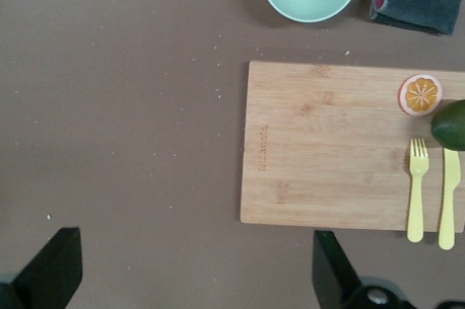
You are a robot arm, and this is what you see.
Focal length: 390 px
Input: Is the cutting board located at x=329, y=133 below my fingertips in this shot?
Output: No.
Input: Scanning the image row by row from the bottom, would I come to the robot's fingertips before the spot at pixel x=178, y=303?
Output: No.
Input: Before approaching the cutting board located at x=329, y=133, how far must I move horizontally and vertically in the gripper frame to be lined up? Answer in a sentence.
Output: Go 15.5 cm to the right and 3.4 cm down.
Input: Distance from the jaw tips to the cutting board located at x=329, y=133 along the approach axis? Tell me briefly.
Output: 37.3 cm.
